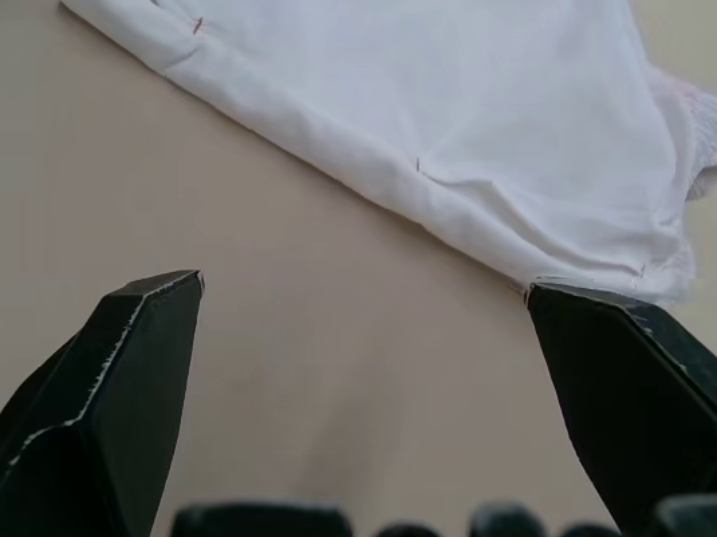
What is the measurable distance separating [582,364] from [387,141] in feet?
0.56

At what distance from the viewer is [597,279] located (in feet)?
0.86

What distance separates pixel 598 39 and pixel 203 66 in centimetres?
22.2

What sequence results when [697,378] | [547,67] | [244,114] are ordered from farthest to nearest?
1. [547,67]
2. [244,114]
3. [697,378]

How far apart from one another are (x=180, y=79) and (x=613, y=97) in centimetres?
23.3

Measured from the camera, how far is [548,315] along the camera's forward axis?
94 millimetres

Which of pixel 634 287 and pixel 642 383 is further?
pixel 634 287

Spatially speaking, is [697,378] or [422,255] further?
[422,255]

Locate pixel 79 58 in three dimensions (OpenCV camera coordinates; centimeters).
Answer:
(-10.4, -7.9, 18.9)

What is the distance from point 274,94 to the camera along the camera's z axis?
0.713ft

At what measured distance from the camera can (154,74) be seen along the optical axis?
20.1 centimetres

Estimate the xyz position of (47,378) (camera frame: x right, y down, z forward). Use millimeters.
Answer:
(-36, 13, 59)

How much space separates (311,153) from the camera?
217 millimetres

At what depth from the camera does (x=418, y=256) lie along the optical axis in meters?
0.24

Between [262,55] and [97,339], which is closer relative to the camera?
[97,339]

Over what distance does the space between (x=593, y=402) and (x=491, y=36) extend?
243mm

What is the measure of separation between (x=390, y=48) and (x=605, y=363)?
0.21 m

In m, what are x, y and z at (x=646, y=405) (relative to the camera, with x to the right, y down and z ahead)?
(0.036, 0.017, 0.069)

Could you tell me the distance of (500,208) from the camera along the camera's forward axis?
10.13 inches

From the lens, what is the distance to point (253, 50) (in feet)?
0.72

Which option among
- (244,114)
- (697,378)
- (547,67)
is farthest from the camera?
(547,67)

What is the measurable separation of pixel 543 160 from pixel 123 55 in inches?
7.92

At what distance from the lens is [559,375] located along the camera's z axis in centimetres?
9.1
